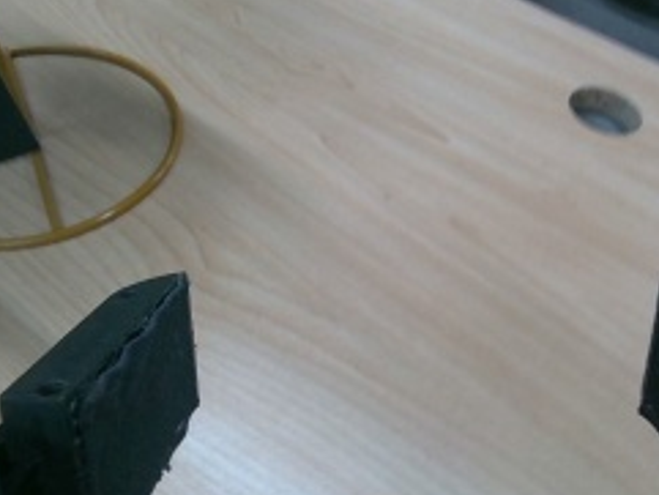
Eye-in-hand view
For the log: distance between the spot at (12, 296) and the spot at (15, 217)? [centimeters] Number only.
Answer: 4.7
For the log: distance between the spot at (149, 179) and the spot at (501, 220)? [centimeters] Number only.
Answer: 18.7
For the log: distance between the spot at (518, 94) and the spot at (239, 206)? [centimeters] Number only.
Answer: 20.5
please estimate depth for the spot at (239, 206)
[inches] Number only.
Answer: 12.3
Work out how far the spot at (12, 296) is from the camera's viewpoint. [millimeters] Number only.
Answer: 271
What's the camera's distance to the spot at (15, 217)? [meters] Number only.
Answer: 0.298
